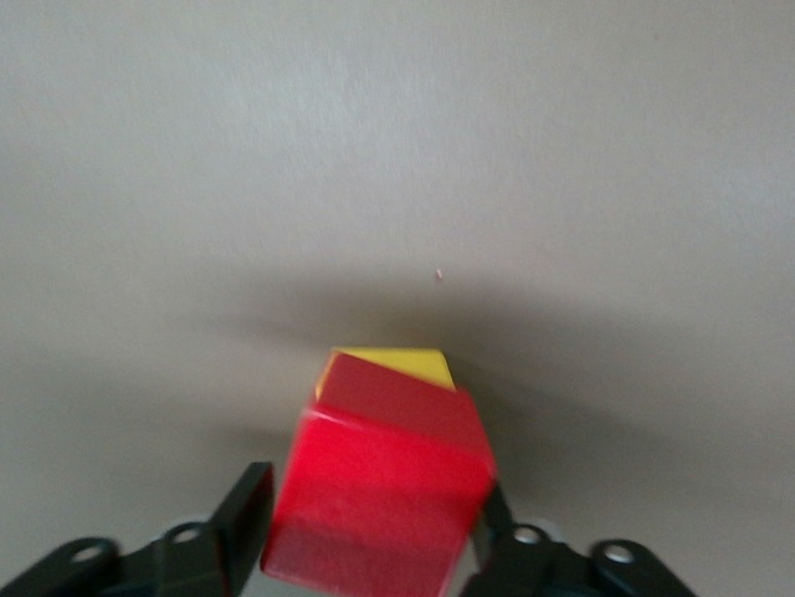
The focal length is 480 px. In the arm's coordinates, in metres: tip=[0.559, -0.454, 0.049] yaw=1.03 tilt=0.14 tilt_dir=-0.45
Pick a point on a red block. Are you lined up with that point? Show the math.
Red block: at (390, 479)
Spot straight below the gripper: (371, 486)
Gap right in the image ≈ 0.008 m
Gap up in the image ≈ 0.023 m
Image right, in the arm's axes = (cos(yaw), sin(yaw)) = (cos(1.03), sin(1.03)) = (0.515, 0.857)
Image up, in the arm's axes = (-sin(yaw), cos(yaw)) = (-0.857, 0.515)
Move = gap right * image right + gap up * image up = 0.008 * (0.515, 0.857) + 0.023 * (-0.857, 0.515) = (-0.016, 0.019) m
New position = tip + move = (0.559, -0.454) + (-0.016, 0.019) = (0.543, -0.435) m
Length of the move = sqrt((-0.016)^2 + 0.019^2) = 0.025 m
Lined up (within 0.02 m)? 0.025 >= 0.02, so no
